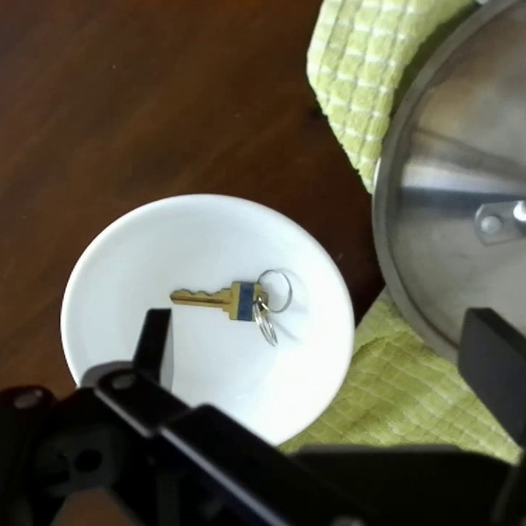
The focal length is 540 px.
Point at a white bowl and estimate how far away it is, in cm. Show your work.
Location: (196, 242)
Edge pixels: (76, 264), (351, 350)
Apparent span = √((351 - 76)² + (350 - 264)²) = 288 px
True span ≈ 12.9 cm
Distance from the camera = focal length · true span / apparent span = 540 · 12.9 / 288 = 24.2 cm
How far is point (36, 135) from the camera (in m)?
0.253
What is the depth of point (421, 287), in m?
0.255
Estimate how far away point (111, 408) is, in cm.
10.8
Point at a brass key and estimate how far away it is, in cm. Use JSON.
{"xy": [234, 298], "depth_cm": 26.6}
